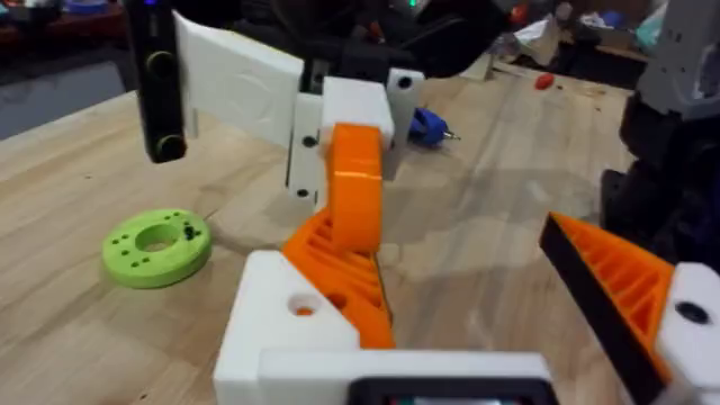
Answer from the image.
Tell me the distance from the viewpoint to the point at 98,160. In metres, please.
The camera is 0.50 m from the point at 98,160.
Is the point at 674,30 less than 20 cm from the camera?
no
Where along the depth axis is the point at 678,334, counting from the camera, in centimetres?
Close to 10 cm.
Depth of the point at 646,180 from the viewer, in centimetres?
I'd say 41 cm.
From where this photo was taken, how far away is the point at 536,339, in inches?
Its depth is about 13 in.
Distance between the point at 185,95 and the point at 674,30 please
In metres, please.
Close to 0.38 m.
